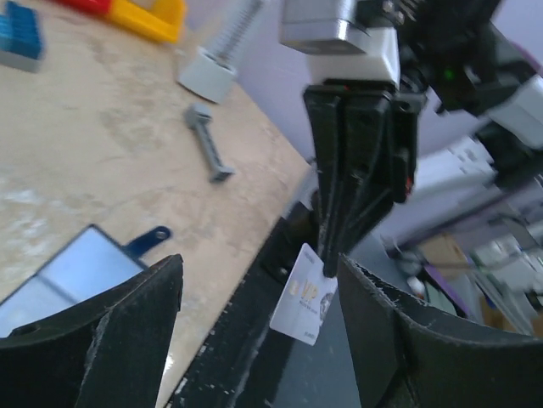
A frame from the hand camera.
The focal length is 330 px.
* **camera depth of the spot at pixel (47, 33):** 44.0cm
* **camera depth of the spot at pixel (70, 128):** 39.2cm
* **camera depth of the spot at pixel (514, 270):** 130.9cm
